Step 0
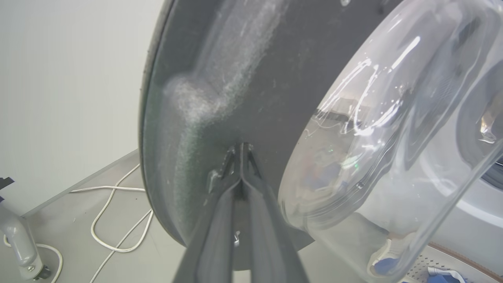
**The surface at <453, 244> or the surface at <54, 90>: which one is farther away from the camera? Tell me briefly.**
The farther one is the surface at <54, 90>.

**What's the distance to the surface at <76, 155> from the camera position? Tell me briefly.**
The camera is 662 millimetres from the surface at <76, 155>.

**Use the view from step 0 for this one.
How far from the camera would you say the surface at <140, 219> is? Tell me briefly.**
Looks like 658 millimetres.

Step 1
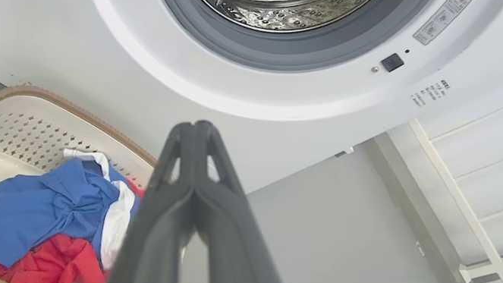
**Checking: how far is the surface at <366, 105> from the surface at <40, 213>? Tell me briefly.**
Estimated: 462 millimetres.

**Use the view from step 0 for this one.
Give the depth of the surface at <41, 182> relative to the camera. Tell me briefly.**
About 610 millimetres from the camera.

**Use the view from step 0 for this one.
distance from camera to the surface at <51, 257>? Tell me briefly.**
The camera is 556 millimetres from the surface at <51, 257>.

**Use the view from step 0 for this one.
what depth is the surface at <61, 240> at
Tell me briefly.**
Roughly 604 millimetres from the viewpoint.

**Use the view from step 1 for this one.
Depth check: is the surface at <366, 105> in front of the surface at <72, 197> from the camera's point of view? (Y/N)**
N

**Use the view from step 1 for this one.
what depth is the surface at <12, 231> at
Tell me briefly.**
Approximately 426 millimetres.

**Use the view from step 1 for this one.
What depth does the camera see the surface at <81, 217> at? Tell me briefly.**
The depth is 461 millimetres.

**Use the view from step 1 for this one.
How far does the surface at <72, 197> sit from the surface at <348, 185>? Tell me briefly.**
About 1189 millimetres apart.

